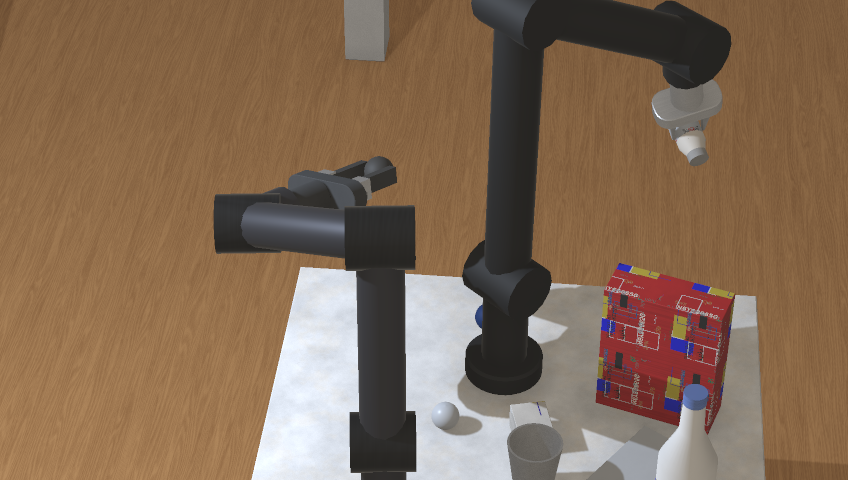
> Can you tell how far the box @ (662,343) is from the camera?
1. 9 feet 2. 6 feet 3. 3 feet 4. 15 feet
1. 9 feet
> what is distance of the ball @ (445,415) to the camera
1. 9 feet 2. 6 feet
1. 9 feet
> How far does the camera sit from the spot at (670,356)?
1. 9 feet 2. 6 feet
1. 9 feet
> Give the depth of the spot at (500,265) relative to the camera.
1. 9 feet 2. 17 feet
1. 9 feet
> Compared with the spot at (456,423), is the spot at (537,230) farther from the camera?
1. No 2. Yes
2. Yes
